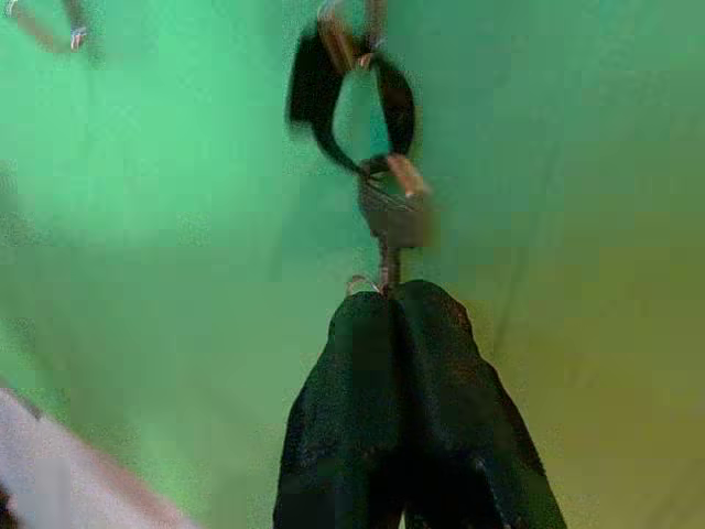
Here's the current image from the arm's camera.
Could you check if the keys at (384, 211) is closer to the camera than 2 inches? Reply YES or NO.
NO
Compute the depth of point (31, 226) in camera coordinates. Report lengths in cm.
Around 20.5 centimeters
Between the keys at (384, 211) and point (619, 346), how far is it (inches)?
Around 2.1 inches
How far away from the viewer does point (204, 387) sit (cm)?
Around 18.4 centimeters
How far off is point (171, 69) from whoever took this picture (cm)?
Around 11.0 centimeters
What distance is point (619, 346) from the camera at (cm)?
Around 8.3 centimeters
